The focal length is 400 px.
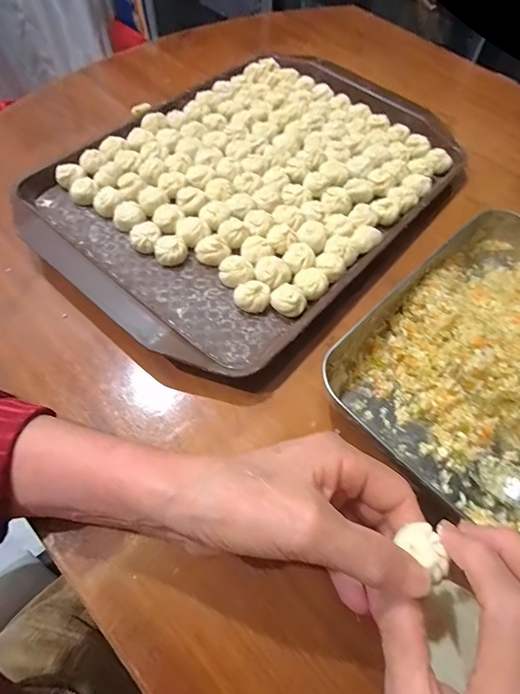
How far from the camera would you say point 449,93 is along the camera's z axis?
2.038 ft

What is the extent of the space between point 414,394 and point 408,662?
17.6cm

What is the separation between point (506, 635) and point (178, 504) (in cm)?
14.1

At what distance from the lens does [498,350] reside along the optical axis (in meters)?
0.284

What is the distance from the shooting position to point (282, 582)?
252mm

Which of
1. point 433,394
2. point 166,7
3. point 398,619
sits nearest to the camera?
point 398,619

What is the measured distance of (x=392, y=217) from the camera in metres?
0.388

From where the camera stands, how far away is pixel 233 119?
0.452 metres

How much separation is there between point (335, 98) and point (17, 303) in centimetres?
41.9

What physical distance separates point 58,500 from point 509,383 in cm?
29.5

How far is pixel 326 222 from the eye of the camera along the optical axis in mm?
378

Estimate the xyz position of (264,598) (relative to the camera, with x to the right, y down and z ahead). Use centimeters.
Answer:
(0.3, 15.5, 24.8)

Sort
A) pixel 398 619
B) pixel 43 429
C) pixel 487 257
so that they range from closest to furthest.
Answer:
pixel 398 619, pixel 43 429, pixel 487 257

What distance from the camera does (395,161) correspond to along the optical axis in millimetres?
429

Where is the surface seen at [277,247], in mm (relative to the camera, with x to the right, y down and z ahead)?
(15, -89, 360)

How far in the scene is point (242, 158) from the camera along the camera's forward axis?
16.31 inches

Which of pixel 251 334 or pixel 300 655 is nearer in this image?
pixel 300 655

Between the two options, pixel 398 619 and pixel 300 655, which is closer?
pixel 398 619

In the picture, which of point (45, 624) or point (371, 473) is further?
point (45, 624)

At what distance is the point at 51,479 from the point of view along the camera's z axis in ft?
0.696

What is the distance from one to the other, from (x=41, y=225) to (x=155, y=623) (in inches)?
12.38

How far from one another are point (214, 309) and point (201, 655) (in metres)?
0.234

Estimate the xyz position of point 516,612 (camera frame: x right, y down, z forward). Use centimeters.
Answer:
(9.7, 10.0, 15.2)
